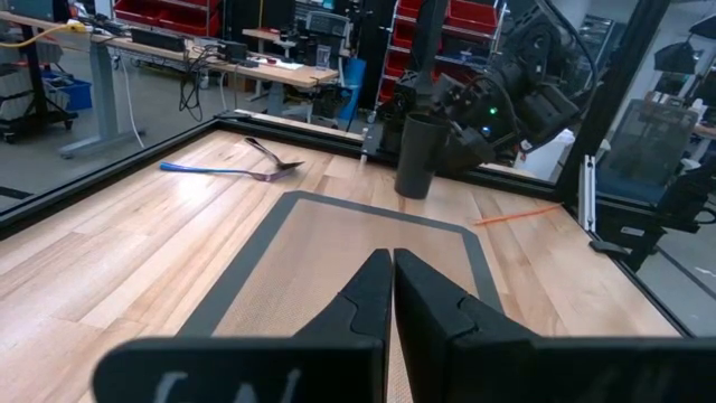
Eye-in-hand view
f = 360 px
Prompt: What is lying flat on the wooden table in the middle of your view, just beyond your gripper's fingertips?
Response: It is a tan rectangular mat with a grey border.

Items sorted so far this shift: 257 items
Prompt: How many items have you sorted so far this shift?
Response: I have sorted 257 items so far this shift.

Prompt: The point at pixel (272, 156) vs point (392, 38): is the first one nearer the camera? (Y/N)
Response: Y

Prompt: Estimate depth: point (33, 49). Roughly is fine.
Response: Estimated at 2497 mm.

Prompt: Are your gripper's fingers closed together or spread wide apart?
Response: My gripper's fingers are closed together.

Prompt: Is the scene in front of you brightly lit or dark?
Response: Brightly lit

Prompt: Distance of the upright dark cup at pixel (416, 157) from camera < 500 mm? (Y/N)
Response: N

